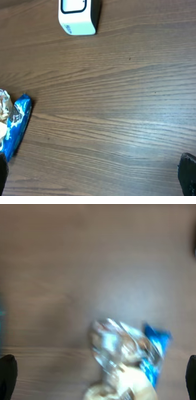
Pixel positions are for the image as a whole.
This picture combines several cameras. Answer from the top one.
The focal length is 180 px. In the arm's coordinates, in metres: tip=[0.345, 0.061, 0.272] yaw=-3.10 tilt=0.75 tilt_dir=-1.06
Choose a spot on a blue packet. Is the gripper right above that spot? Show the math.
Blue packet: at (17, 125)
Spot straight below the gripper: (147, 144)
Offset right in the image: about -0.319 m
Offset up in the image: about 0.040 m
Image right, in the arm's axes = (cos(yaw), sin(yaw)) = (cos(-3.10), sin(-3.10)) = (-0.999, -0.042)
Image up, in the arm's axes = (-sin(yaw), cos(yaw)) = (0.042, -0.999)
Move = offset right * image right + offset up * image up = -0.319 * (-0.999, -0.042) + 0.040 * (0.042, -0.999) = (0.320, -0.027) m
Target = tip + move = (0.345, 0.061) + (0.320, -0.027) = (0.665, 0.034) m
Distance to move = sqrt(0.320^2 + (-0.027)^2) = 0.321 m
Lined up (within 0.02 m)? 0.321 >= 0.02, so no
